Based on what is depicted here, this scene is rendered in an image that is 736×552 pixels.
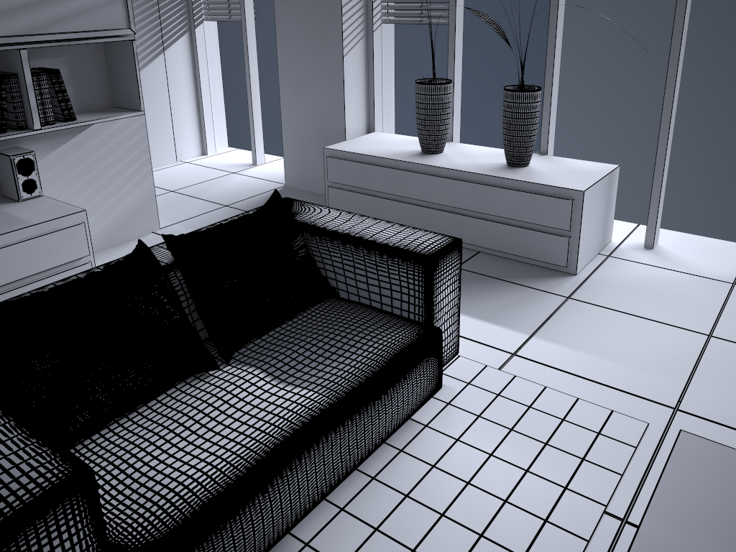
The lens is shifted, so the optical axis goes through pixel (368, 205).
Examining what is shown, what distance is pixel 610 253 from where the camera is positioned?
348 centimetres

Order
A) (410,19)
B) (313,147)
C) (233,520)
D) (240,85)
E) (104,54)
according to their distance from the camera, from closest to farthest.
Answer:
(233,520) → (104,54) → (410,19) → (313,147) → (240,85)

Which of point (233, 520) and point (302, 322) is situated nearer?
point (233, 520)

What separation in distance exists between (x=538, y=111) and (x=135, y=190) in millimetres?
2369

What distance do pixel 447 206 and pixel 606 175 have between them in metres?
0.86

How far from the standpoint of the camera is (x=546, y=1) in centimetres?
1551

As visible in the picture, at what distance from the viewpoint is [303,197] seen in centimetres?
453

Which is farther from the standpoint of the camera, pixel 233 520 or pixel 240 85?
pixel 240 85

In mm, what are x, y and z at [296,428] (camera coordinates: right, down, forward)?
(-186, 581, 1650)

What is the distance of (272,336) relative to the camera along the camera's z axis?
83.9 inches

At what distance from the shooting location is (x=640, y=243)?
361 cm

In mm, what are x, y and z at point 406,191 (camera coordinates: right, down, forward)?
(225, -82, 3705)

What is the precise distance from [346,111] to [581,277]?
1907 millimetres

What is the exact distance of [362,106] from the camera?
14.4 ft

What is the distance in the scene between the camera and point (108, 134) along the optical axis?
11.7 ft

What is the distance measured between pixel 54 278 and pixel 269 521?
5.99ft

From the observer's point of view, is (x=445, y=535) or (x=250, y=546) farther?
(x=445, y=535)

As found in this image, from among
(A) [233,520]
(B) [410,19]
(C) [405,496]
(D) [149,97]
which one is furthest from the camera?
(D) [149,97]

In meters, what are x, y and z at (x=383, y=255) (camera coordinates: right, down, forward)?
(0.05, 0.17, 2.20)

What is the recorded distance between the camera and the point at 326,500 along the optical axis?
71.8 inches

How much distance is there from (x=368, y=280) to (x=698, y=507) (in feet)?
4.08

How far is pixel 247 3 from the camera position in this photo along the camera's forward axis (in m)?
4.99

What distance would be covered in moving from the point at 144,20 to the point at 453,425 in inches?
166
